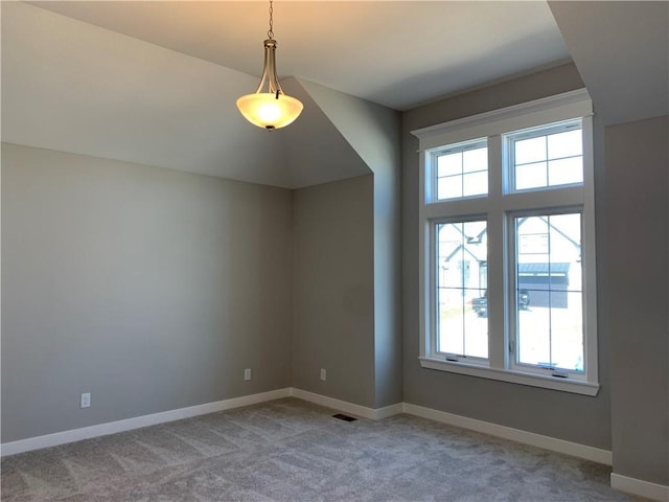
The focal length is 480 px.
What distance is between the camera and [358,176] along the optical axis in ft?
16.0

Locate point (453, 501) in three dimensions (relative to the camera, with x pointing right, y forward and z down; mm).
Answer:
(731, 2957, 1544)

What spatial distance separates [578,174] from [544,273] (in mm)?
839

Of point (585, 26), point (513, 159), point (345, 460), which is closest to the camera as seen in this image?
point (585, 26)

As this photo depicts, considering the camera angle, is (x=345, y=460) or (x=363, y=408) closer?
(x=345, y=460)

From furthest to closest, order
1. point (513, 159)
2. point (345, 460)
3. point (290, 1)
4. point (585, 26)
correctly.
point (513, 159) → point (345, 460) → point (290, 1) → point (585, 26)

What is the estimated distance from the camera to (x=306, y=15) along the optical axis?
3.05 meters

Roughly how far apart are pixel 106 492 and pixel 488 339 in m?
3.16

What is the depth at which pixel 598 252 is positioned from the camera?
3637 mm

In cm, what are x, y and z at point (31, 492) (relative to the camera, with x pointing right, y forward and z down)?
(-192, 305, 153)

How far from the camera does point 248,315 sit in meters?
5.22

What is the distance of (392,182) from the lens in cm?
493

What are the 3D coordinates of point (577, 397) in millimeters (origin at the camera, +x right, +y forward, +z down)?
(1876, 3703, 1134)

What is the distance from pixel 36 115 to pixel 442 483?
3.95 meters

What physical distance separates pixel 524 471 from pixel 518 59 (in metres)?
3.08

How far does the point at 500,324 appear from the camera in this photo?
13.7ft

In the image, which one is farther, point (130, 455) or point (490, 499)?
point (130, 455)

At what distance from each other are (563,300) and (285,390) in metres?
3.14

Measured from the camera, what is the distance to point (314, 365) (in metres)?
5.30

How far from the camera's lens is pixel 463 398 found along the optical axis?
441 centimetres

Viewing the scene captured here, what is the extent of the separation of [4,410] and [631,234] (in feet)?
15.2

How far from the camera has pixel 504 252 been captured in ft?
13.7

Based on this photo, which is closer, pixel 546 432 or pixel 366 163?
pixel 546 432
